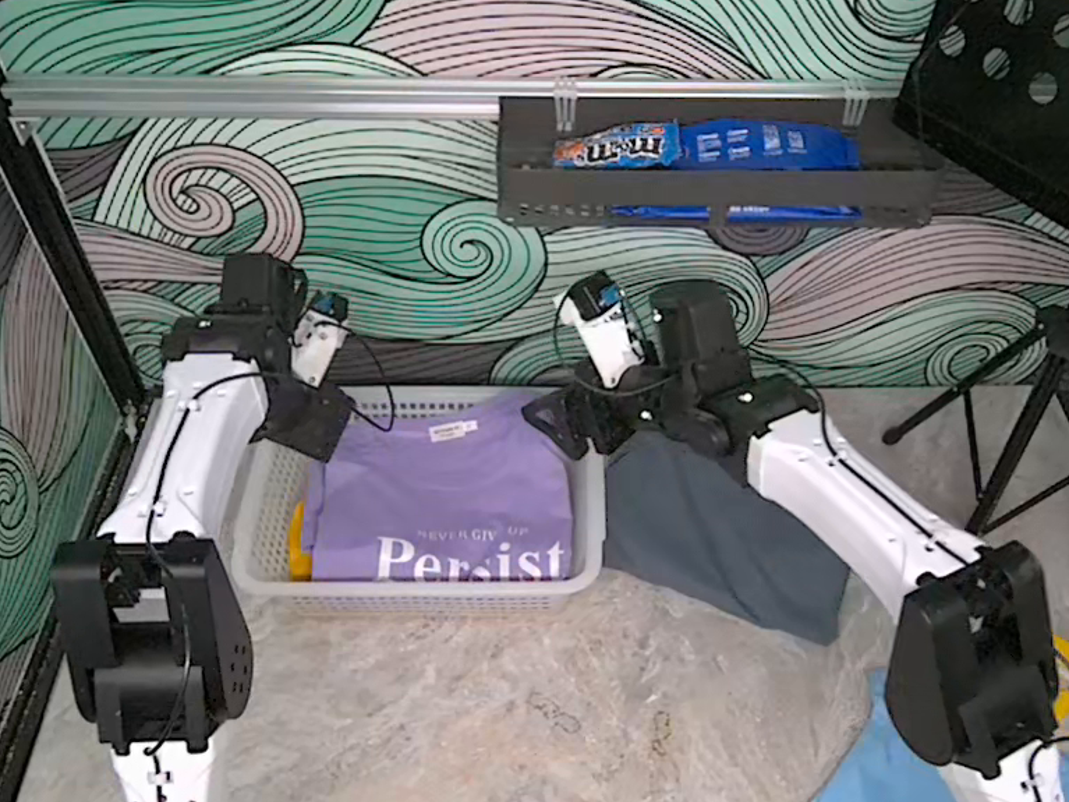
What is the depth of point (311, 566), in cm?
98.5
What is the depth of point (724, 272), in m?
1.17
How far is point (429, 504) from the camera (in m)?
1.07
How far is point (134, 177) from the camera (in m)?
1.06
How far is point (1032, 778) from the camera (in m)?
0.64
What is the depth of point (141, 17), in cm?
93.7
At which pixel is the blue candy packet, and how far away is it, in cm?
(744, 144), 93.7 cm
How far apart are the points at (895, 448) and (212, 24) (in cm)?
84.7
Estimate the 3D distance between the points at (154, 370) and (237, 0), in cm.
49.7
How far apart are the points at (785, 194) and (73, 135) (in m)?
0.71
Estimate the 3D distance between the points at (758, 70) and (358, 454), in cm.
56.1
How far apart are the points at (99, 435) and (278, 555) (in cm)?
36.9
